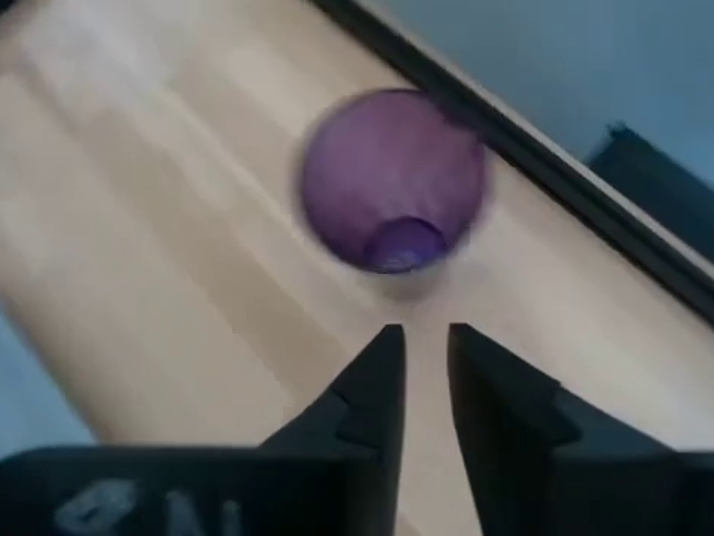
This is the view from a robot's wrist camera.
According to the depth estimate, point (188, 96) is 43.8 centimetres from the camera.
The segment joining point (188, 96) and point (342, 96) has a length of 14.4 centimetres.
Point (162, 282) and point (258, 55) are 21.8 centimetres apart.
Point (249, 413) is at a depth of 36.6 centimetres.
